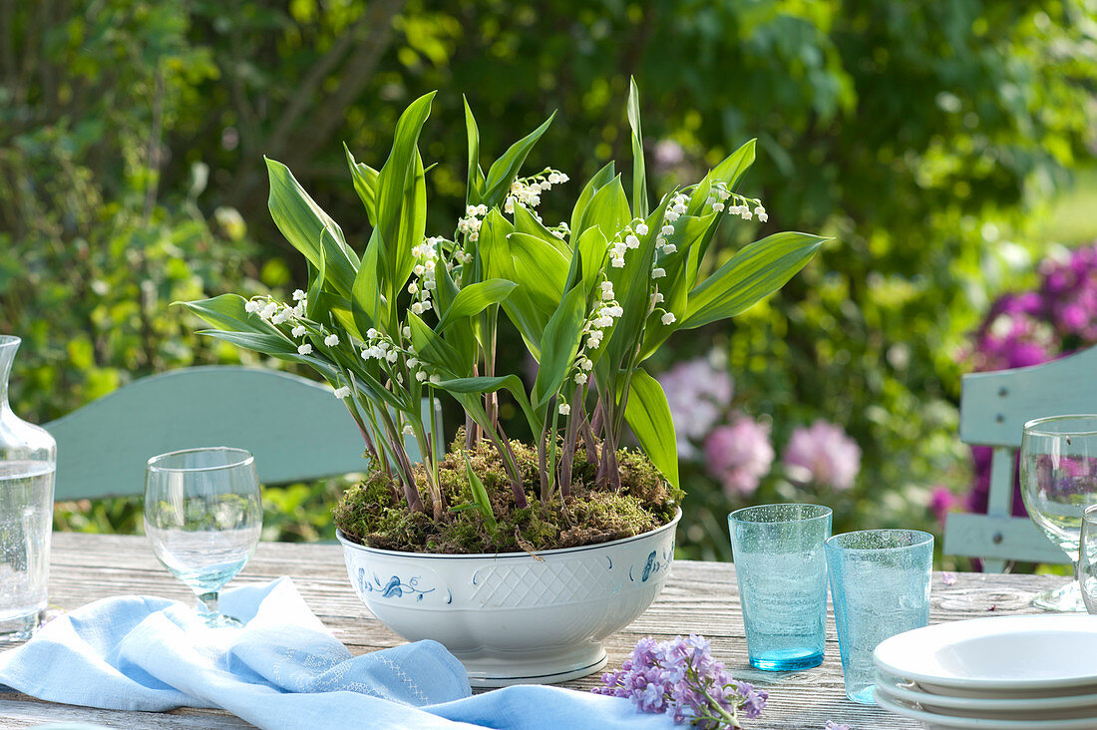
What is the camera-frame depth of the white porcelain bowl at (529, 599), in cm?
239.1
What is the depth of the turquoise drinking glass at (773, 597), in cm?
240.3
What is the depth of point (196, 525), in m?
2.50
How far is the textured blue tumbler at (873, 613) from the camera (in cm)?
232.6
